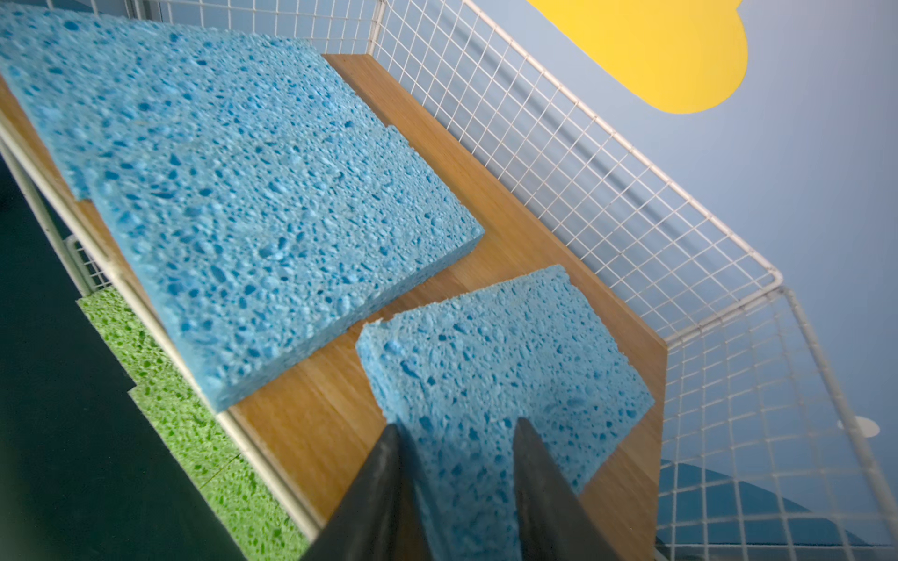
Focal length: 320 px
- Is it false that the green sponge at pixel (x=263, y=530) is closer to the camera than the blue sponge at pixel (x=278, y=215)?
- Yes.
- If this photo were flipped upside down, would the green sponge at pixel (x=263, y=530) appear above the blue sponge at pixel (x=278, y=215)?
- Yes.
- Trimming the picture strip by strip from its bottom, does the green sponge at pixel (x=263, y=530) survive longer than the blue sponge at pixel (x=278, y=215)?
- No.
